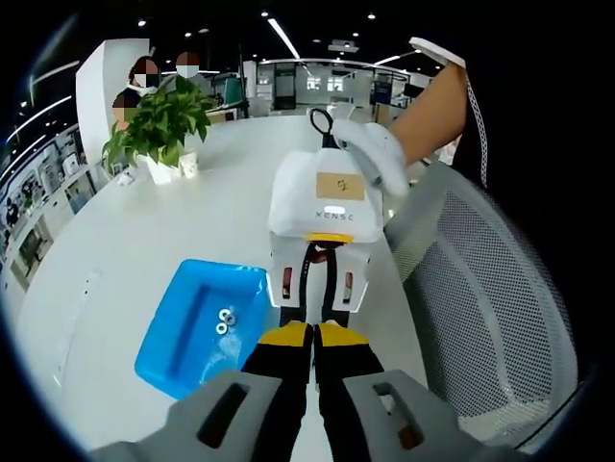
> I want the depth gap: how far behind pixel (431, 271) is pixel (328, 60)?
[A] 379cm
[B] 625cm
[A] 379cm
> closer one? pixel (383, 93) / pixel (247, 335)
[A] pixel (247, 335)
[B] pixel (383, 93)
[A] pixel (247, 335)
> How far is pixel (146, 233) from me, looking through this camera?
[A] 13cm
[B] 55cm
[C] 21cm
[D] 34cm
[D] 34cm
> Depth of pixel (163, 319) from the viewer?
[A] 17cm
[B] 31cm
[A] 17cm
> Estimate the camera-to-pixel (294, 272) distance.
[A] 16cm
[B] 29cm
[A] 16cm
